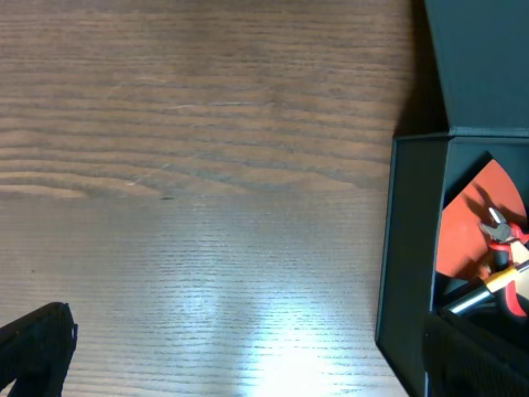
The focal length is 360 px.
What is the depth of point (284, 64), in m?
0.281
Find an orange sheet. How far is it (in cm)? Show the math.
Pixel: (490, 191)
Endpoints: (442, 272), (511, 181)
Apparent size = √((511 - 442)² + (272 - 181)²) = 114 px
Physical size ≈ 9.0 cm
Depth = focal length × physical size / apparent size = 360 × 9.0 / 114 = 28.4 cm
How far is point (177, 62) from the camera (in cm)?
27.9
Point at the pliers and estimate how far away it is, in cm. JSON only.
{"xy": [505, 232], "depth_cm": 26.5}
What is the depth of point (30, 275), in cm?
30.0
